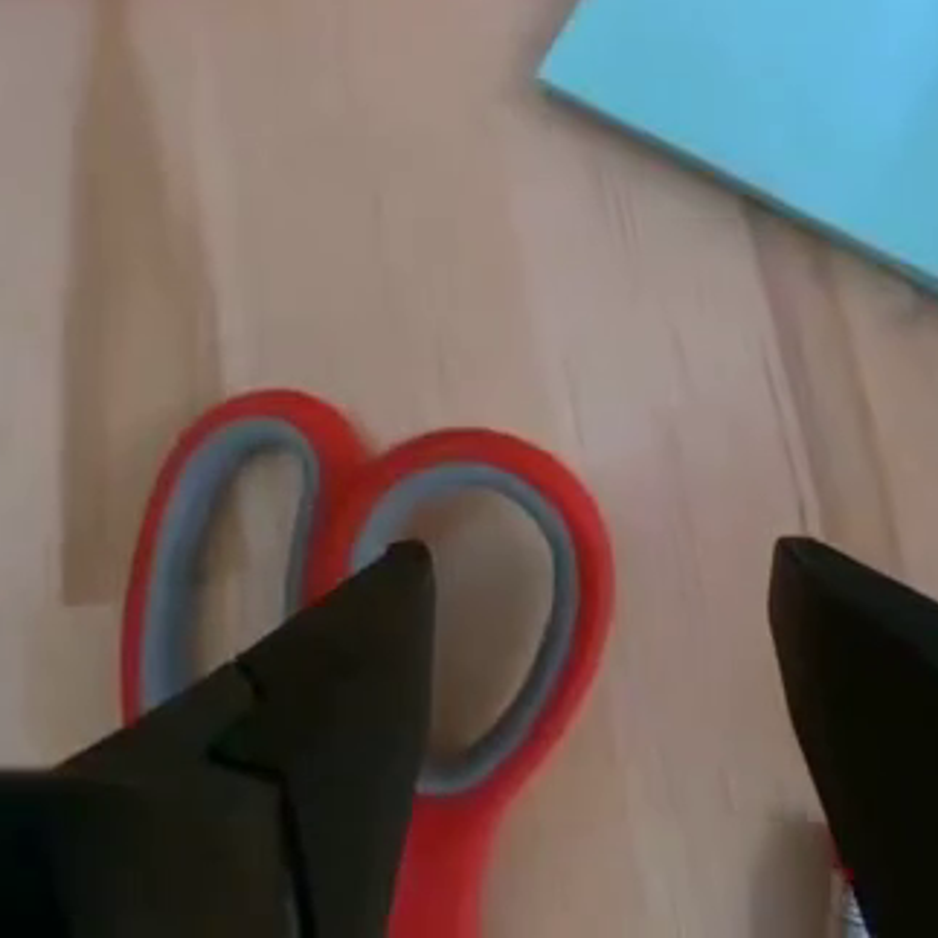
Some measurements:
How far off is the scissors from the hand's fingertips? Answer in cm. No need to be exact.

About 4 centimeters

